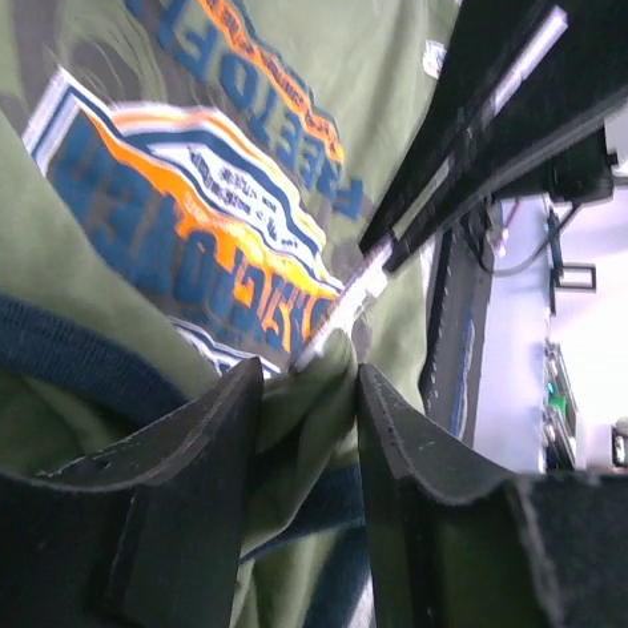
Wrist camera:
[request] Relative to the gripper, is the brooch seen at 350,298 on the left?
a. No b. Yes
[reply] a
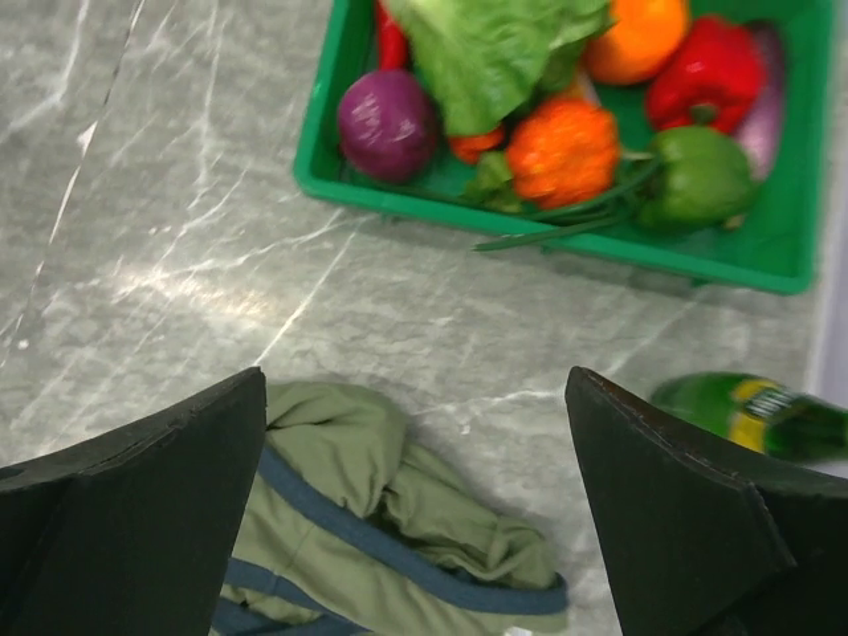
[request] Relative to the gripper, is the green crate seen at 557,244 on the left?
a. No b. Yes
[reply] a
